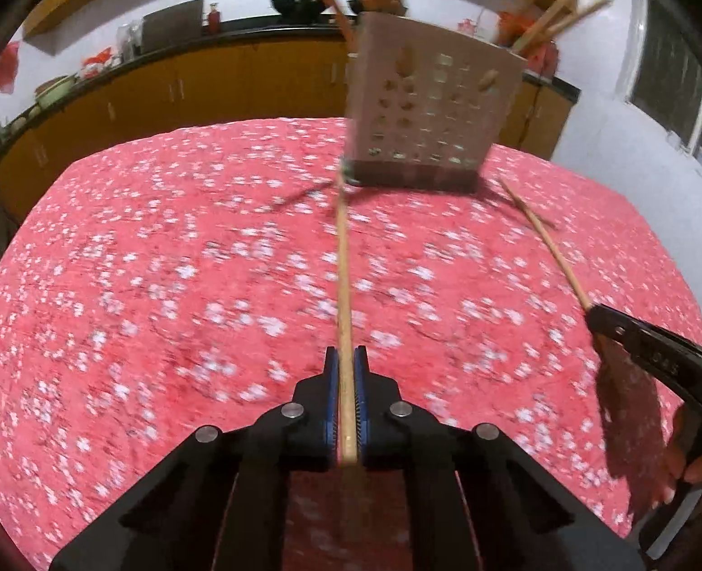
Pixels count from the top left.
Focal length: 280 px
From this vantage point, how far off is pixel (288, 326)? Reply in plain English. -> The depth is 0.139 m.
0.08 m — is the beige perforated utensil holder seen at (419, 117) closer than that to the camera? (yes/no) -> No.
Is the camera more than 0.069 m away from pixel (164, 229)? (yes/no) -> Yes.
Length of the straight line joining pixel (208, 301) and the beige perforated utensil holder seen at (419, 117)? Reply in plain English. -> 0.193 m
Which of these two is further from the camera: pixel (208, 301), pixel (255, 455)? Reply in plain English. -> Pixel (208, 301) lies farther out.
